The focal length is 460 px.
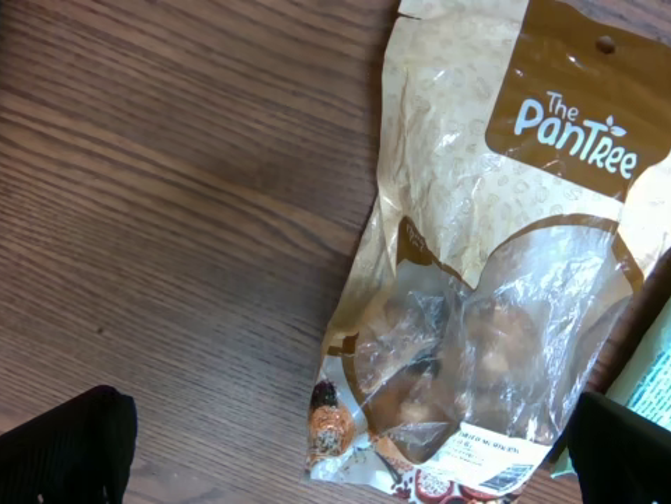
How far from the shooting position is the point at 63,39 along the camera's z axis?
201 mm

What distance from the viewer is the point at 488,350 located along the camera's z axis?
0.18 metres

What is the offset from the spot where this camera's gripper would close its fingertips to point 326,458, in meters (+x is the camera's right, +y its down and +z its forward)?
(-0.005, 0.057, 0.104)

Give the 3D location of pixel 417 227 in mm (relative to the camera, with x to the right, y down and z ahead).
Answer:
(32, -9, 176)

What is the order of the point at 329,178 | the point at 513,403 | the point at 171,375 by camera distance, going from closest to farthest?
the point at 513,403 → the point at 329,178 → the point at 171,375

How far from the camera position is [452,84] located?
0.16 m

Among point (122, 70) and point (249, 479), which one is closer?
point (122, 70)

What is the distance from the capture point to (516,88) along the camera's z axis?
0.16 meters

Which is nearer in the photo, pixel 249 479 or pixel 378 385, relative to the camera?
pixel 378 385

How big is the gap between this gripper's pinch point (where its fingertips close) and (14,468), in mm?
56

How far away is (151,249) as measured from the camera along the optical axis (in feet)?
0.72

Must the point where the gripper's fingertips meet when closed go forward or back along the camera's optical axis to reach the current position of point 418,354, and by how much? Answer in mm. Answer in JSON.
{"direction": "forward", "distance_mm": 92}

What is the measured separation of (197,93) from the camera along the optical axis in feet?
0.66

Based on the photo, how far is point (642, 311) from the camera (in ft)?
0.69

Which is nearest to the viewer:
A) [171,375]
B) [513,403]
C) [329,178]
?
[513,403]

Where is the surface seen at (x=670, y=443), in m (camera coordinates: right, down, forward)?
(0.052, 0.030, 0.069)

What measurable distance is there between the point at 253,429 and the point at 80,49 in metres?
0.20

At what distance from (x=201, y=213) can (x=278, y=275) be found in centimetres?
4.6

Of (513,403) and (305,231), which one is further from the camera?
(305,231)

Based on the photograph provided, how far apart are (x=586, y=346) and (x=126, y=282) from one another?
213 mm

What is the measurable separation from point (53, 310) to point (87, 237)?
45 millimetres

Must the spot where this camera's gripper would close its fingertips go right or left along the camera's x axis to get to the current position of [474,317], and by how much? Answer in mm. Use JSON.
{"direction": "right", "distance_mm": 54}

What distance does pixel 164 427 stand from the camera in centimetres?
24.4

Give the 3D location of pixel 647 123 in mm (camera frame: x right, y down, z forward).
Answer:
(114, -47, 162)

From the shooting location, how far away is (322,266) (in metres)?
0.22

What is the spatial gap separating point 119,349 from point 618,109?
247mm

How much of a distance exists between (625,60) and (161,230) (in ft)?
0.68
